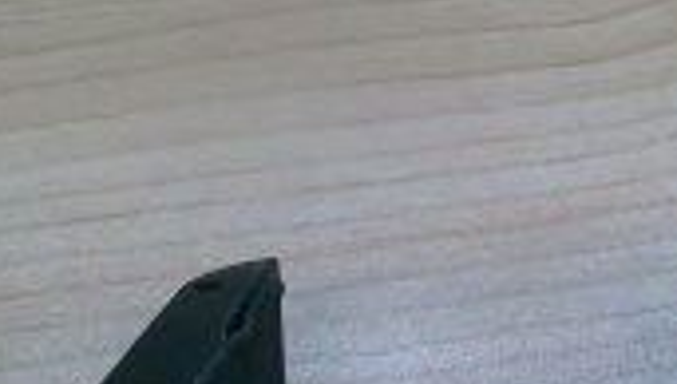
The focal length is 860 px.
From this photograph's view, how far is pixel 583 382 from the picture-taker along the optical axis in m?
0.105

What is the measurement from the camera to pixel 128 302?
121 millimetres

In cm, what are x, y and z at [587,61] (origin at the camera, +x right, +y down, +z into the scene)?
(4.1, -2.1, 13.8)

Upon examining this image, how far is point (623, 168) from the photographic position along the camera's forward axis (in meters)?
0.125

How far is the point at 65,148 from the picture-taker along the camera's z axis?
138mm

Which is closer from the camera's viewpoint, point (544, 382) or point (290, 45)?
point (544, 382)

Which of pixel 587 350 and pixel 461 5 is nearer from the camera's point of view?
pixel 587 350

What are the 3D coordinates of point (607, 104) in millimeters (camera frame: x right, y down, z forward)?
(42, -14, 132)

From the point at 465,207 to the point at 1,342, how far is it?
0.216 ft

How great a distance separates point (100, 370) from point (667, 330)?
75mm

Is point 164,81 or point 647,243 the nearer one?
point 647,243

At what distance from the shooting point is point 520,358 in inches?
4.26

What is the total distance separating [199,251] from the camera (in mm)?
124

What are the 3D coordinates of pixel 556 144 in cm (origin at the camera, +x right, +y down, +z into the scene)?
(3.3, -0.7, 12.8)

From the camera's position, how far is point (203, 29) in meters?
0.149

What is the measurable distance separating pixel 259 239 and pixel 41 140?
0.039 metres

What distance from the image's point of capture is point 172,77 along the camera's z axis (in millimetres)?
143

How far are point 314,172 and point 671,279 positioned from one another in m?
0.054

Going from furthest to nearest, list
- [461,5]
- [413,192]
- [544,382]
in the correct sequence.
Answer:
1. [461,5]
2. [413,192]
3. [544,382]

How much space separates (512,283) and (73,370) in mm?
59

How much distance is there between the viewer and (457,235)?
12.2cm

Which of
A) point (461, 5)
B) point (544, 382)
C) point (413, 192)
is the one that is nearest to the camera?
point (544, 382)

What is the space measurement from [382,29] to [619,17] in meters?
0.040
